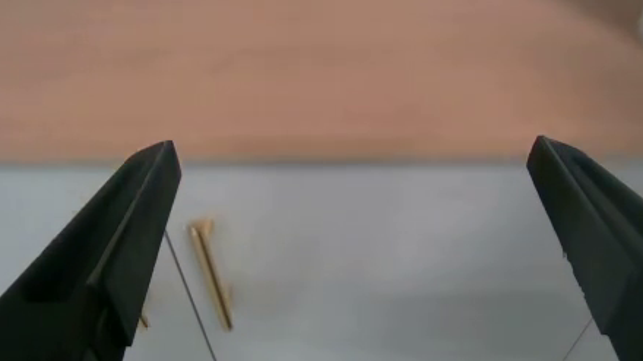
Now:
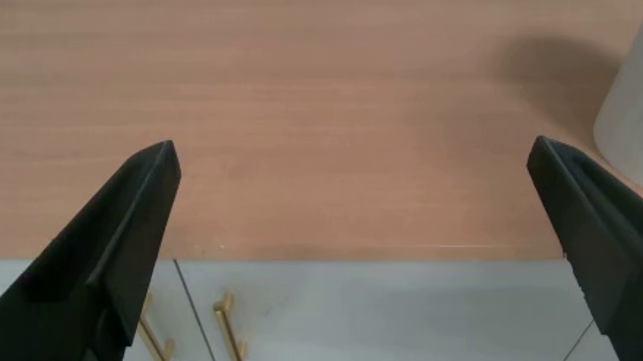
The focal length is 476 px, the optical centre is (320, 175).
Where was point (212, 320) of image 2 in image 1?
[186, 243]
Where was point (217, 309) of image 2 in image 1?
[192, 227]
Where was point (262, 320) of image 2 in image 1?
[249, 248]
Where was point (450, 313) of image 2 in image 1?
[474, 238]
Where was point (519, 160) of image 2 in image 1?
[555, 52]
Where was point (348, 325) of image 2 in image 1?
[351, 255]
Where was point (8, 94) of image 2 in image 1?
out of view
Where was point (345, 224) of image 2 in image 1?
[348, 111]
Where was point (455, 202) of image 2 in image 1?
[481, 90]
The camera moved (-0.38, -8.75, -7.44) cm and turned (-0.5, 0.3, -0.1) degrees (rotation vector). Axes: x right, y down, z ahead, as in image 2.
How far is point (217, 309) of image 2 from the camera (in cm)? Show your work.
Match in image 1: (192, 227)
Lens distortion: small
With the camera's turn undone = (192, 227) rotated by (0.5, -0.3, 0.1) degrees = (189, 223)
Shift in y = 223 - 309 = -86 px
Pixels from centre = 223 - 175 = 48 px
Depth = (focal length * move down - pixels from centre * move ahead) / shift = (476 * (-8.75) - 48 * (-7.44)) / (-86) = (-4165 - (-357.12)) / (-86) = -3807.88 / (-86) = 44.3 cm
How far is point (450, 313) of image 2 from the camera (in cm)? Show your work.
Match in image 1: (474, 238)
Lens distortion: small
With the camera's turn undone = (474, 238) rotated by (0.5, -0.3, 0.1) degrees = (471, 234)
Shift in y = 234 - 313 = -79 px
Pixels from centre = 234 - 175 = 59 px
Depth = (focal length * move down - pixels from centre * move ahead) / shift = (476 * (-8.75) - 59 * (-7.44)) / (-79) = (-4165 - (-438.96)) / (-79) = -3726.04 / (-79) = 47.2 cm
